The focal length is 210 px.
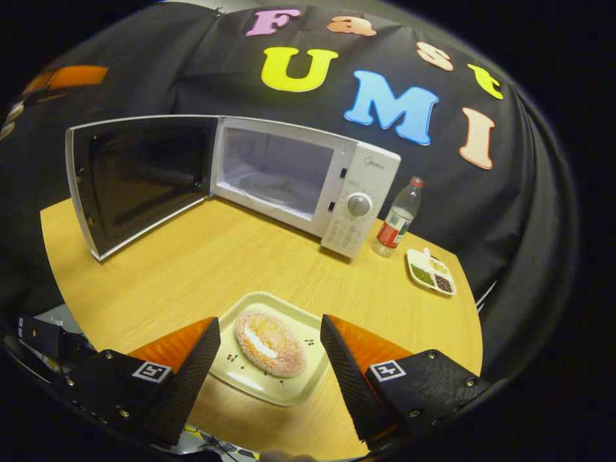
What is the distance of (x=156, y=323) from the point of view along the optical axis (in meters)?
0.188

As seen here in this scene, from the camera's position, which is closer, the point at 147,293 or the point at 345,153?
the point at 147,293

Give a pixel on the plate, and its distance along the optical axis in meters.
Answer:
(256, 378), 0.175 meters

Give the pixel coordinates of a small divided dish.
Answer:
[431,271]

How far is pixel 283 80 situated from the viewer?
25.23 inches

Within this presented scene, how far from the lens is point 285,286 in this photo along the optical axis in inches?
12.84

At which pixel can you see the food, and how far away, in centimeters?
(270, 343), 20.2 centimeters

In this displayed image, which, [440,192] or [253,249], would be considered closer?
[253,249]

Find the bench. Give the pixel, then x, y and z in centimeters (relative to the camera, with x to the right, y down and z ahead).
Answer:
(192, 269), at (-18.5, 7.2, 28.8)

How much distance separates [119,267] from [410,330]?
525mm

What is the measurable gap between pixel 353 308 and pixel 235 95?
1.020m

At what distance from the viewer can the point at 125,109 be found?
1.716ft

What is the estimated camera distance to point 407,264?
0.505m

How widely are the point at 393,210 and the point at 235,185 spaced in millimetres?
396

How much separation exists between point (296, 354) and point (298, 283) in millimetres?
153

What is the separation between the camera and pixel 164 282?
0.246 metres

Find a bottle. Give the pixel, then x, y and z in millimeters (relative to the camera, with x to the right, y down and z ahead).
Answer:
[398, 217], at (219, -37, 457)

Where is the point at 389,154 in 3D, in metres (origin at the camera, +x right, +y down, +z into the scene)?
(0.147, -0.148, 0.315)

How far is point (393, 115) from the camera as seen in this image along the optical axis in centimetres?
62.6

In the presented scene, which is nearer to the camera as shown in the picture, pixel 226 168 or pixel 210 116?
pixel 210 116

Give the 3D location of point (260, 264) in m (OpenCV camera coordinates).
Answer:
(-0.083, 0.067, 0.353)

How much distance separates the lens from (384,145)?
0.691 m
